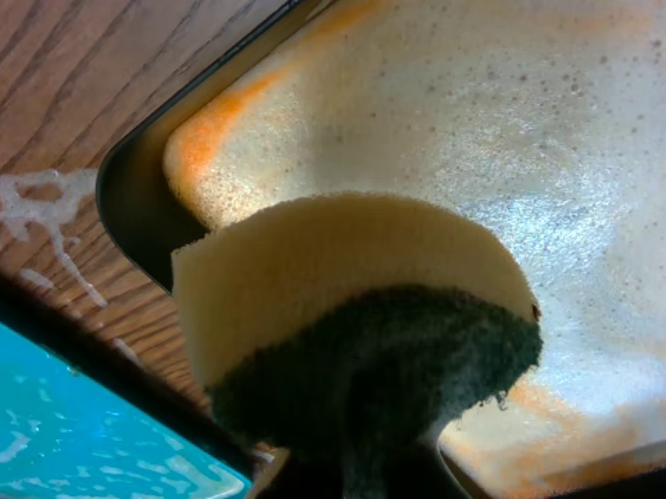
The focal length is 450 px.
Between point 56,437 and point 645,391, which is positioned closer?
point 645,391

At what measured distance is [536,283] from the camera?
0.159m

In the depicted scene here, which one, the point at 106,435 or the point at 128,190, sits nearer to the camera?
the point at 128,190

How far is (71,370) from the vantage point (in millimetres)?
217

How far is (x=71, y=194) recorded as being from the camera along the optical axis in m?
0.169

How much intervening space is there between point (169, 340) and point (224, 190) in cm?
9.7

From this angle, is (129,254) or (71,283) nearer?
(129,254)

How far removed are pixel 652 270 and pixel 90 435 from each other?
285 millimetres

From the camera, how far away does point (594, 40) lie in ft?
0.366

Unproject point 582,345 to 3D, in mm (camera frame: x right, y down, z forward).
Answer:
(100, 39, 175)

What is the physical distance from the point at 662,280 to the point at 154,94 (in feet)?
0.601

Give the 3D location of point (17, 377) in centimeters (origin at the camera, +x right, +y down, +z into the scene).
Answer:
(-15.2, 6.2, 22.6)

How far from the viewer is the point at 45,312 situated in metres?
0.208

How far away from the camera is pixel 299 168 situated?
0.459ft

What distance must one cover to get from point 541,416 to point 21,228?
0.769ft

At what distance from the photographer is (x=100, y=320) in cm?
20.8

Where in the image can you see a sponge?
(354, 300)

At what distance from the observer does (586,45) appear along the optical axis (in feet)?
0.369
